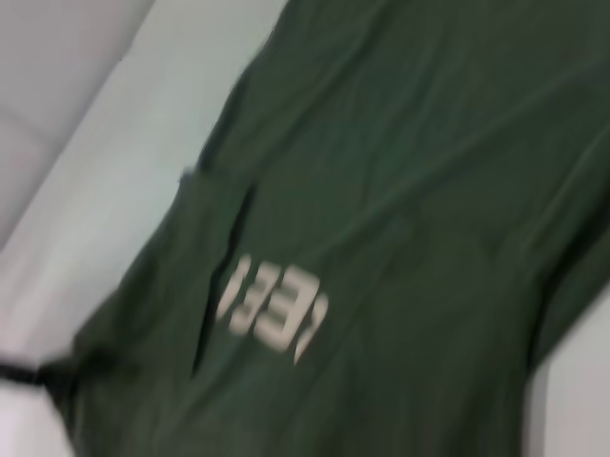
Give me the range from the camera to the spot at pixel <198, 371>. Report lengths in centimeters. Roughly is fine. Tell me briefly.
The estimated depth of the spot at pixel <198, 371> from the camera is 44 cm.
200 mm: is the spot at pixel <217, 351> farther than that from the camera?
Yes.
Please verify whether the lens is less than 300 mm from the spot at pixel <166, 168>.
No.
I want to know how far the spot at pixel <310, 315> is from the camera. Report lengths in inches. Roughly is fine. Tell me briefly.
From the lens, the spot at pixel <310, 315> is about 16 in away.
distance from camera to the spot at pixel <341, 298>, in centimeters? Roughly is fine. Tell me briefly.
The range from the camera to the spot at pixel <341, 298> is 39 cm.
